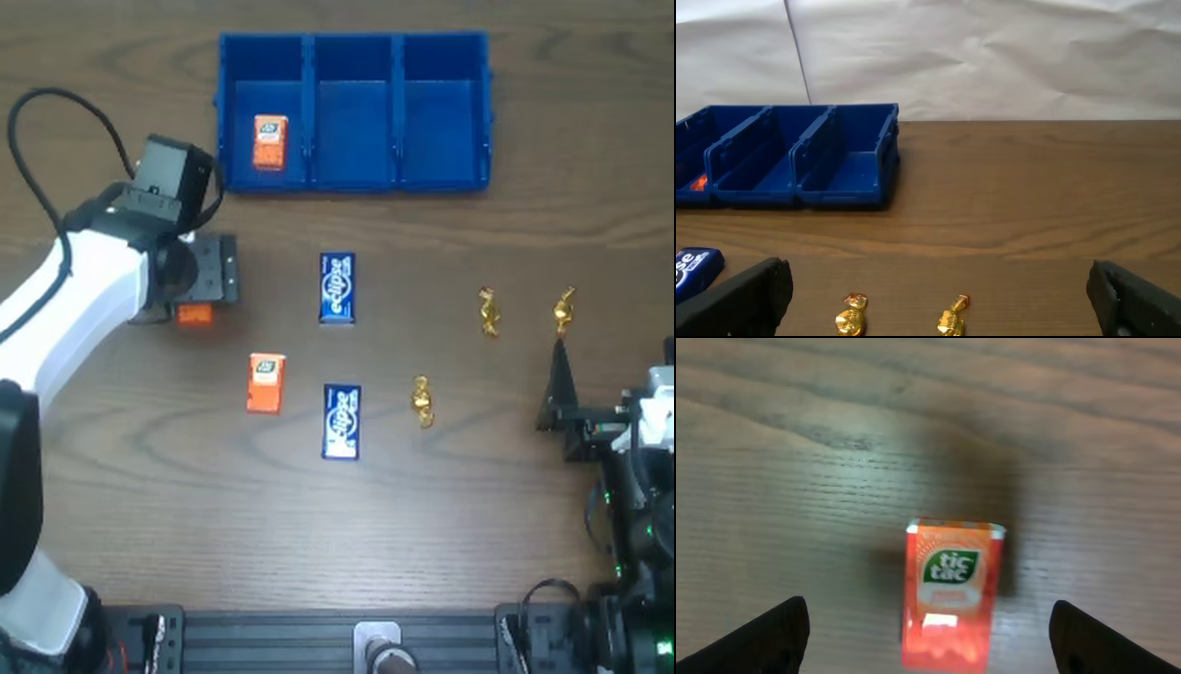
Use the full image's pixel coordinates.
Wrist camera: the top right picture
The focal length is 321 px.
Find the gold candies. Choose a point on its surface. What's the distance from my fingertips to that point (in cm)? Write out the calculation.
Where the fingertips would meet: pixel (943, 261), depth ≈ 9.9 cm
Gold candies: pixel (852, 318), depth ≈ 26.2 cm
Ahead = object depth - fingertip depth = 26.2 - 9.9 = 16.3 cm
Right of the fingertips ≈ -7.5 cm
Down from the fingertips ≈ 9.7 cm
Distance = sqrt(ahead^2 + right^2 + down^2) = sqrt(16.3^2 + (-7.5)^2 + 9.7^2) = 20.4 cm
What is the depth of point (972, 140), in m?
0.542
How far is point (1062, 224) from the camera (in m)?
0.361
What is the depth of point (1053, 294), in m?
0.283
